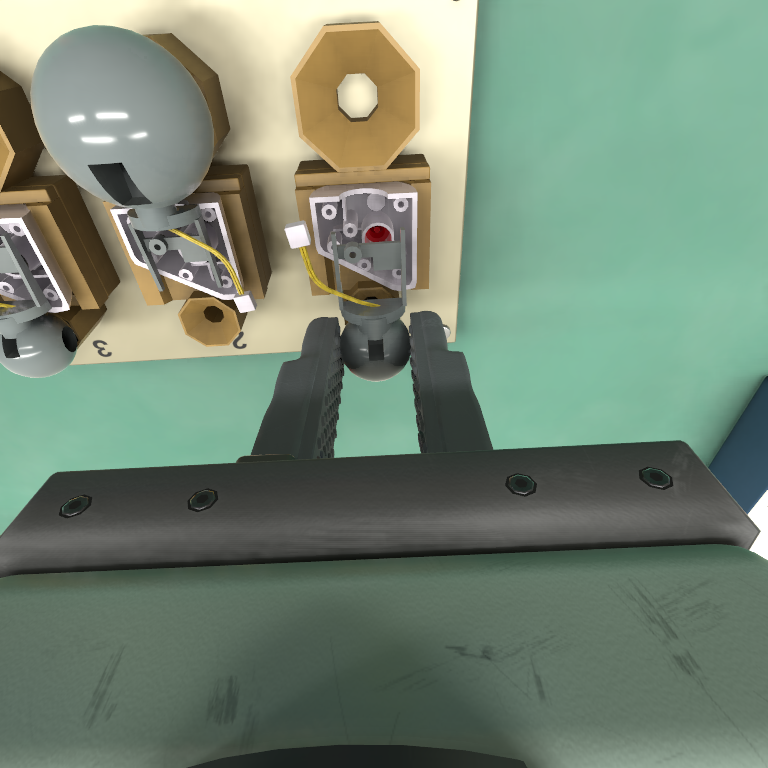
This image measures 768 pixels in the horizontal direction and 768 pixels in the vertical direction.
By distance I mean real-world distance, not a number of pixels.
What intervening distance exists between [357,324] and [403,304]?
0.053ft

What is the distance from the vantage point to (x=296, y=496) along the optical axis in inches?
2.83

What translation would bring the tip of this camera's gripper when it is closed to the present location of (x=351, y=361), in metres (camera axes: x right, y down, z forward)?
(-0.008, 0.009, -0.013)

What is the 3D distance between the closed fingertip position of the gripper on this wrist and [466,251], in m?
0.063

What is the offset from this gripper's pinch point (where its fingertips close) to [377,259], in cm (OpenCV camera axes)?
(0.1, -2.2, -2.4)

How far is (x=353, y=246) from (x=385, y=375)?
0.043m

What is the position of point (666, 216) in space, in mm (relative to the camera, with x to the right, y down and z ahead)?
(117, -69, 187)

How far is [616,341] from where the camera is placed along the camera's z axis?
227 millimetres

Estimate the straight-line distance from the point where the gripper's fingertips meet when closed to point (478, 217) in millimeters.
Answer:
69

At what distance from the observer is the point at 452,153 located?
16.0cm

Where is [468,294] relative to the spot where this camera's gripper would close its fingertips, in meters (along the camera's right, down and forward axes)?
(0.041, -0.025, 0.044)

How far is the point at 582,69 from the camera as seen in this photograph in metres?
0.154

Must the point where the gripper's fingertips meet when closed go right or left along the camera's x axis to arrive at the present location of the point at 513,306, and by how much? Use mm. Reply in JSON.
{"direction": "right", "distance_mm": 63}

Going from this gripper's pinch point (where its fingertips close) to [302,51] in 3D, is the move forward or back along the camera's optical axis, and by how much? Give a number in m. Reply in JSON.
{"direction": "back", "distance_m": 0.023}

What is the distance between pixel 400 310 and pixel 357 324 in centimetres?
1.5

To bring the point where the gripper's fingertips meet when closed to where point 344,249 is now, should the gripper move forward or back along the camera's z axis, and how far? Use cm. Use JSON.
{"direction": "back", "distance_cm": 2.8}

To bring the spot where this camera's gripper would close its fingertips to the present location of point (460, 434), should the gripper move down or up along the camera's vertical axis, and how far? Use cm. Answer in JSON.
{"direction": "down", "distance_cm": 2.7}

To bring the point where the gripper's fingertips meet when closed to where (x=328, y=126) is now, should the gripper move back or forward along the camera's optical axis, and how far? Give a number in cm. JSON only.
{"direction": "back", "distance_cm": 2.0}

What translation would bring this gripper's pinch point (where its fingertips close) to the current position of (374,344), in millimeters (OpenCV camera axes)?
(0, 3, -9)

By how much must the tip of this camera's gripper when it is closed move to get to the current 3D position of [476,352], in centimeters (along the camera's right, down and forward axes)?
(4.9, 0.0, 6.5)
